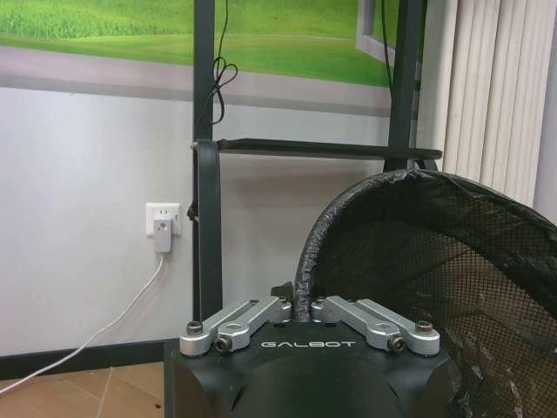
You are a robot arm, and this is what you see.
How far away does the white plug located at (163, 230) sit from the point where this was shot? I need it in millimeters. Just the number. 850
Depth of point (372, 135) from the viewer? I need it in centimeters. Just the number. 101.0
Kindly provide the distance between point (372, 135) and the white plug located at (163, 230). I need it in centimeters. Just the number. 64.4
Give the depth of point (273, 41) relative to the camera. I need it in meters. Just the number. 0.887
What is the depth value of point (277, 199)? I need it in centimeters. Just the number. 95.6
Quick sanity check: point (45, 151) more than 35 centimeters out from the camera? yes
